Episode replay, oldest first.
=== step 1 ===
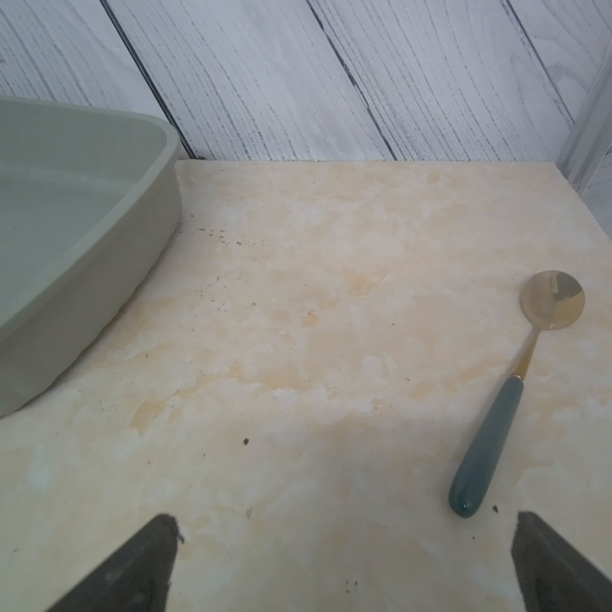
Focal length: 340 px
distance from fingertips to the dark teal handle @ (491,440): 4 inches
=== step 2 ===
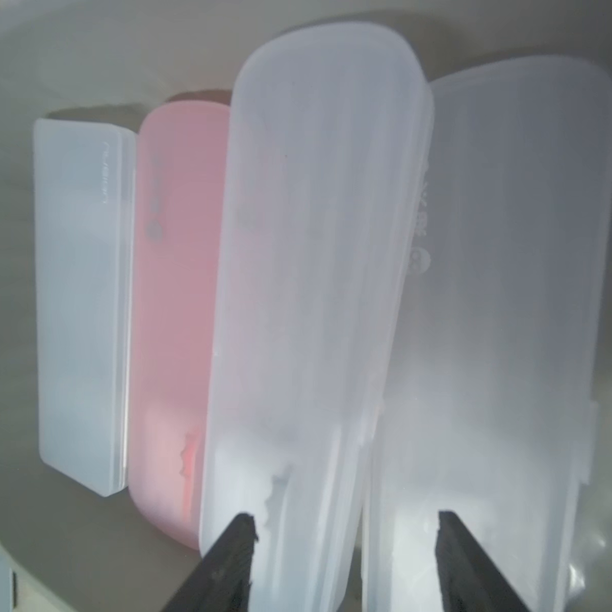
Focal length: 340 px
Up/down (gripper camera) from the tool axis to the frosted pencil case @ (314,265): up
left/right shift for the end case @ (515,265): right 2 inches
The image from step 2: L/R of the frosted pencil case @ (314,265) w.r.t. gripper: left
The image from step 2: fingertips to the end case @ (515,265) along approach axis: 2 inches
